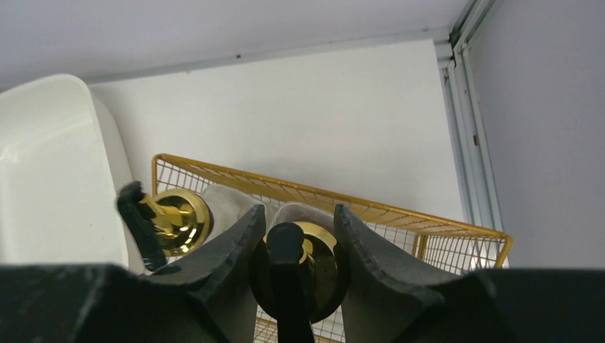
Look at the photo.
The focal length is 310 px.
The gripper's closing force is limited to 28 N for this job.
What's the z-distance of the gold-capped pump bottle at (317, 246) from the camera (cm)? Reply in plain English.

Seen from the camera, the gold-capped pump bottle at (317, 246) lies at a depth of 10.8 centimeters.

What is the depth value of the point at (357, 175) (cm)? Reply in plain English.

The z-distance from the camera to the point at (357, 175) is 45.2 centimeters.

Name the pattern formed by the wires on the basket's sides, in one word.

Grid

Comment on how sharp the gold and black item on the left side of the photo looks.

It looks blurry, with smeared edges on its black part.

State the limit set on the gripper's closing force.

The closing force is limited to 28 N.

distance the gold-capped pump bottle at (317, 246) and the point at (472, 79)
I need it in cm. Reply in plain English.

The vector from the gold-capped pump bottle at (317, 246) to the point at (472, 79) has a length of 49.9 centimeters.

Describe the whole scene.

A black gripper reaches down over a gold wire basket holding shiny gold and black items. The basket sits on a pale surface, with a white container at the left and plain light-coloured walls around it.

